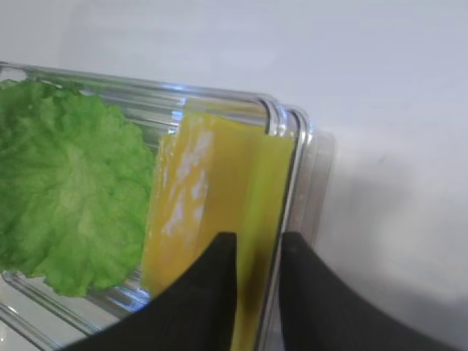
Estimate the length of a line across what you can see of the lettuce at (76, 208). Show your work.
True size ≈ 12.1 cm
Opposite edges: (76, 91), (76, 295)
Size in the image = 295 - 91 = 204 px
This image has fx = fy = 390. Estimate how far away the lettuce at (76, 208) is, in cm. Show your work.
Distance from the camera = focal length · true size / size in the image = 390 · 12.1 / 204 = 23.1 cm
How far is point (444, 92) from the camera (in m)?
0.167
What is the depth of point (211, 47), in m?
0.231
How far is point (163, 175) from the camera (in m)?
0.199
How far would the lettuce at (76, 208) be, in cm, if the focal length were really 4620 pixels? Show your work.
Distance from the camera = focal length · true size / size in the image = 4620 · 12.1 / 204 = 274.0 cm
